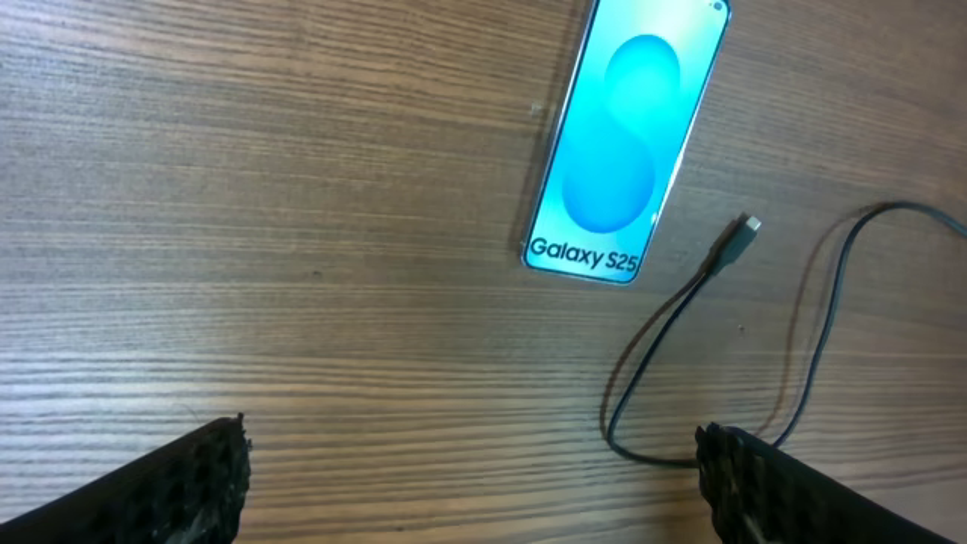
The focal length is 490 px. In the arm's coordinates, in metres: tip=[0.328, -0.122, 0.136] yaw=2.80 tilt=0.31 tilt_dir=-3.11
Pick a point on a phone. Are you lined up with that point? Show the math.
Phone: at (653, 38)
Going straight down, the gripper lands at: (391, 241)
Error right in the picture ~ 0.123 m
Error up in the picture ~ 0.092 m
Picture right, in the arm's axes = (cos(yaw), sin(yaw)) = (cos(2.80), sin(2.80)) = (-0.942, 0.335)
Picture up, in the arm's axes = (-sin(yaw), cos(yaw)) = (-0.335, -0.942)
Move = error right * picture right + error up * picture up = 0.123 * (-0.942, 0.335) + 0.092 * (-0.335, -0.942) = (-0.147, -0.045) m
New position = tip + move = (0.328, -0.122) + (-0.147, -0.045) = (0.181, -0.167) m
Length of the move = sqrt((-0.147)**2 + (-0.045)**2) = 0.154 m
Lined up (within 0.02 m)? 0.154 >= 0.02, so no
